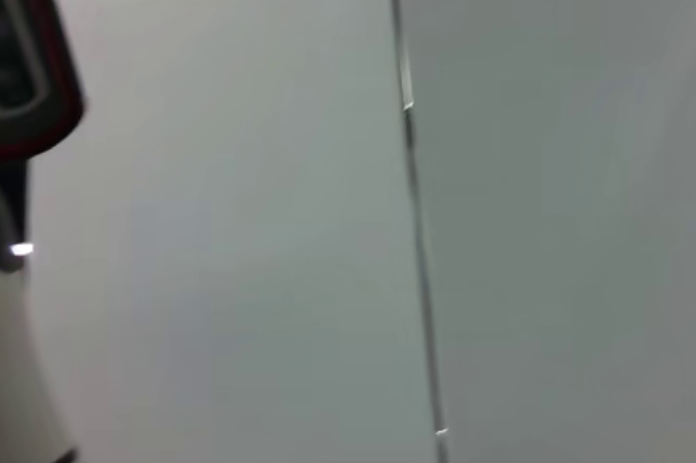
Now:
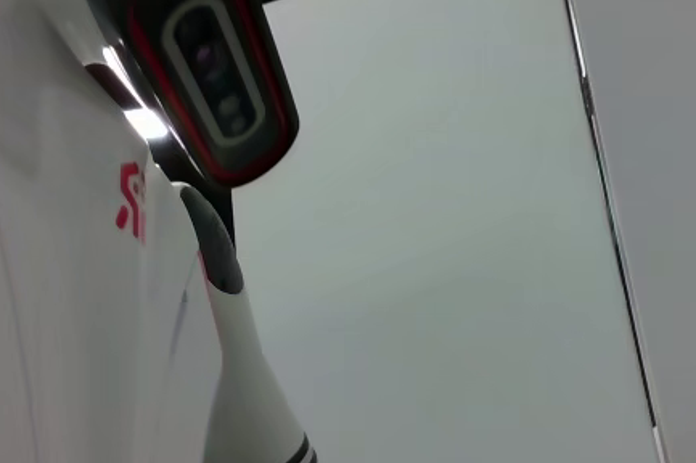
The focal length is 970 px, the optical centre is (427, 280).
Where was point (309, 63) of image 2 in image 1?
[130, 54]
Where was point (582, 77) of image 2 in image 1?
[404, 109]
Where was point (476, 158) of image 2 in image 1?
[293, 173]
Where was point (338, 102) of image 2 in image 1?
[156, 98]
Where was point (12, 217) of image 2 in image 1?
out of view
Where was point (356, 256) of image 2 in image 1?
[157, 258]
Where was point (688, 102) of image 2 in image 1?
[502, 146]
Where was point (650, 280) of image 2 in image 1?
[449, 312]
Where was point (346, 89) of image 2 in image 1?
[166, 86]
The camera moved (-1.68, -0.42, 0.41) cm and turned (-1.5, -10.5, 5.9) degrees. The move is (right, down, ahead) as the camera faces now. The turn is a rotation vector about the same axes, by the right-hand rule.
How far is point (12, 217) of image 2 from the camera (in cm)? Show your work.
Match in image 1: out of view, so can't triangulate
Depth ≈ 26.4 cm
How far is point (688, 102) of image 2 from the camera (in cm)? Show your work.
Match in image 1: (502, 146)
Lens distortion: small
Without the rotation = (502, 146) rotated by (1.5, 10.5, -5.9) degrees = (670, 99)
Shift in x = 670 - 688 = -18 px
Pixels from centre = 670 - 427 = 243 px
Depth = (focal length × move right - pixels from centre × move ahead) / shift = (970 × (-1.68) - 243 × 0.41) / (-18) = (-1629.6 - 99.63) / (-18) = -1729.23 / (-18) = 96.1 cm
